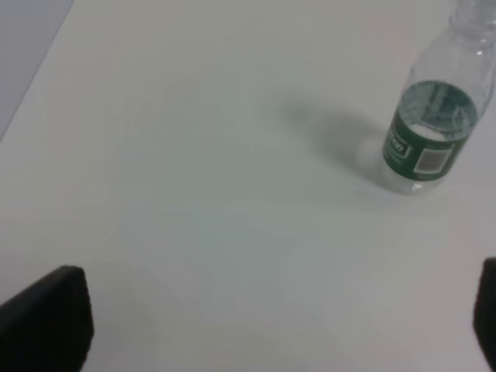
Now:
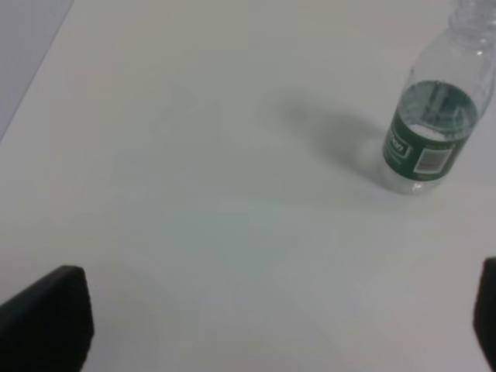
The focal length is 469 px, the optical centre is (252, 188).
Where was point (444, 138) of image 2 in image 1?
[444, 138]
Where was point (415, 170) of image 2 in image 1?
[415, 170]
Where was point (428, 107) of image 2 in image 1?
[428, 107]
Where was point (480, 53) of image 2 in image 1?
[480, 53]
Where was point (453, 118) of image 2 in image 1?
[453, 118]
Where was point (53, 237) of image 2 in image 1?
[52, 236]
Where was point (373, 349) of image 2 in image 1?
[372, 349]
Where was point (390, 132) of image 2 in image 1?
[390, 132]
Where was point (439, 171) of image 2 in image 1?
[438, 171]
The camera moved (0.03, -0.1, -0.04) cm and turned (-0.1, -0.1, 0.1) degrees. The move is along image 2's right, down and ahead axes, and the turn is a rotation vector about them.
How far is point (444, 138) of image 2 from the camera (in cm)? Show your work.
In image 1: (444, 138)
Lens distortion: small
Corrected for the turn = (444, 138) rotated by (0.1, 0.1, -0.1) degrees = (445, 137)
Disparity in x = 445 − 444 = 1 px, too small to triangulate
Depth by eye ≈ 36.3 cm
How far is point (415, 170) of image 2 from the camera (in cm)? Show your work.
In image 1: (415, 170)
Lens distortion: small
Corrected for the turn = (415, 170) rotated by (0.1, 0.1, -0.1) degrees = (416, 169)
Disparity in x = 416 − 415 = 1 px, too small to triangulate
Depth by eye ≈ 40.4 cm
